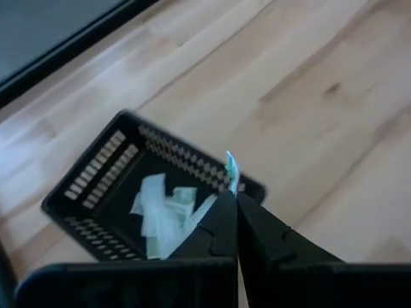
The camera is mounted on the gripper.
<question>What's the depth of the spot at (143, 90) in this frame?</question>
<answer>33.7 cm.</answer>
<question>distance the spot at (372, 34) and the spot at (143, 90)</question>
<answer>I get 27.7 cm.</answer>
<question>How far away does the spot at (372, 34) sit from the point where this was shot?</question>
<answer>Roughly 31.7 cm from the viewpoint.</answer>
